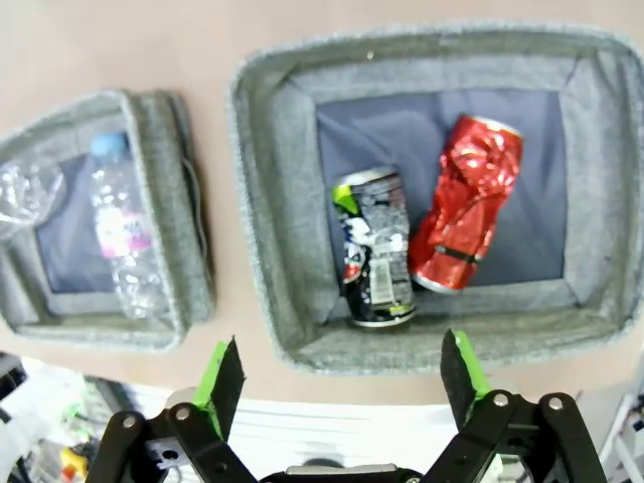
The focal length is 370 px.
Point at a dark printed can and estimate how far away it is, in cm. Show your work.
Pixel: (374, 247)
Edges: (365, 170), (384, 327)
Size in pixels = √((384 - 365)² + (327 - 170)²) = 158 px
Physical size ≈ 11.4 cm
Depth = focal length · physical size / size in pixels = 370 · 11.4 / 158 = 26.7 cm
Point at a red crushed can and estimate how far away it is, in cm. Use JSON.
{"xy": [465, 204], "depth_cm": 24.2}
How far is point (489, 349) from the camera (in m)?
0.238
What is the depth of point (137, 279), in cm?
29.6
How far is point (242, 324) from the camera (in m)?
0.349
